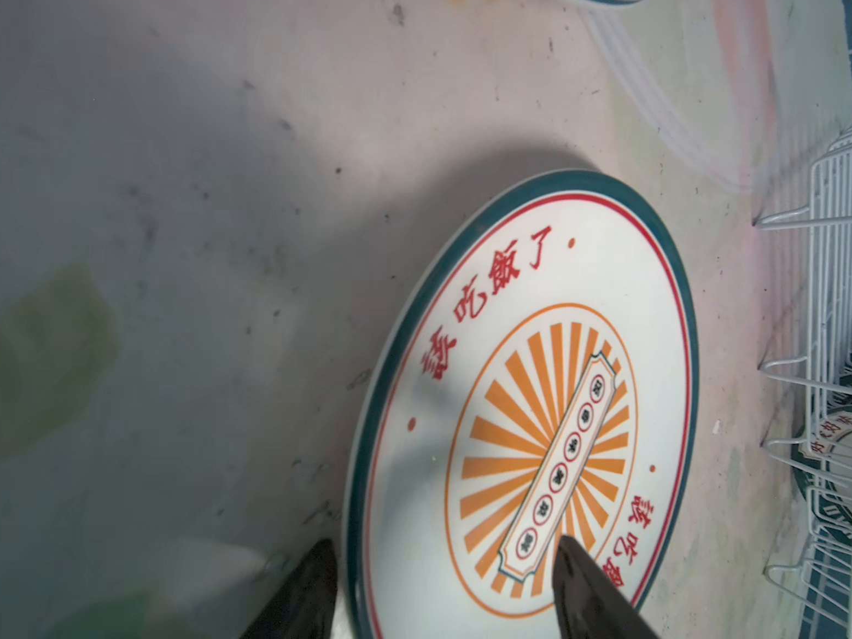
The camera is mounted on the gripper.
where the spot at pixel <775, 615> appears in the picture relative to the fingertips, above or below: below
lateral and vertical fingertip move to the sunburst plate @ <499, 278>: 1.8 cm right / 5.4 cm up
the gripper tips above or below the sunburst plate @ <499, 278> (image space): below
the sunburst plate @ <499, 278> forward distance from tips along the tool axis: 4.4 cm
